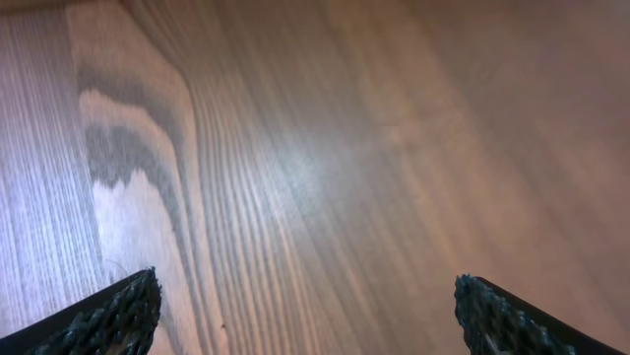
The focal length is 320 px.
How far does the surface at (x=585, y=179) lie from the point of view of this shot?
335 millimetres
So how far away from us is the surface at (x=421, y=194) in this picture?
309 millimetres
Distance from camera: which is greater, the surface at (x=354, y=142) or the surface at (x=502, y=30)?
the surface at (x=502, y=30)
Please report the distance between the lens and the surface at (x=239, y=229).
279 millimetres
